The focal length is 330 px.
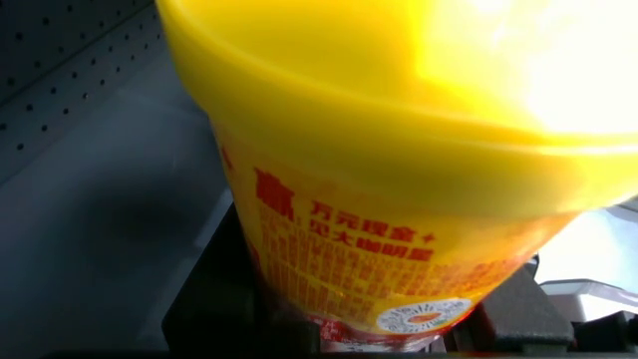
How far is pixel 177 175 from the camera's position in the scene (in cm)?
31.3

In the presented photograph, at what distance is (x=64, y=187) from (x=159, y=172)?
7.5 centimetres

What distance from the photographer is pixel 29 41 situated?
265 millimetres

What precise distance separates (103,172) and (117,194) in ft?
0.09

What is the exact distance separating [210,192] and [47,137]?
5.97 inches

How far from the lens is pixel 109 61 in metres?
0.34

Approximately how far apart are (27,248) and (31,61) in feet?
0.51

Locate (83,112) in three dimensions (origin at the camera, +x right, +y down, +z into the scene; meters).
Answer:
(-0.232, -0.071, 0.318)

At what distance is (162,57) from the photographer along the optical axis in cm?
39.8

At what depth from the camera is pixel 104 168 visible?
0.965 feet

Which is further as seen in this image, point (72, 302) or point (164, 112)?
point (164, 112)

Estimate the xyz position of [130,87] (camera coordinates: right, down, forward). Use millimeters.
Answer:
(-208, -107, 358)

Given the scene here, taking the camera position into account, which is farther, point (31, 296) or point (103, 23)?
point (103, 23)

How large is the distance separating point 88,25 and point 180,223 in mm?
210

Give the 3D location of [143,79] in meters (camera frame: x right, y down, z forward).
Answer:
(-0.200, -0.119, 0.369)

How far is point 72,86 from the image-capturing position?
0.31 metres

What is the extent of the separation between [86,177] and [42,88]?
0.283ft

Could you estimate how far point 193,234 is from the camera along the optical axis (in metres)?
0.29

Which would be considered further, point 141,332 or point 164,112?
point 164,112

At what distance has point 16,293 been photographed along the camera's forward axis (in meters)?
0.23

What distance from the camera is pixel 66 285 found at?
23.9 centimetres
